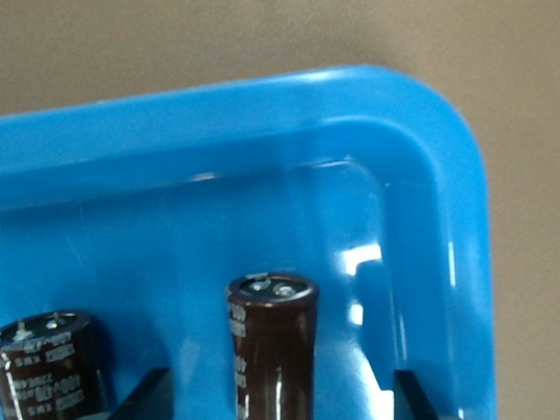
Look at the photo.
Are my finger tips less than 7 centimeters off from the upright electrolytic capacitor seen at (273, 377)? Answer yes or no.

yes

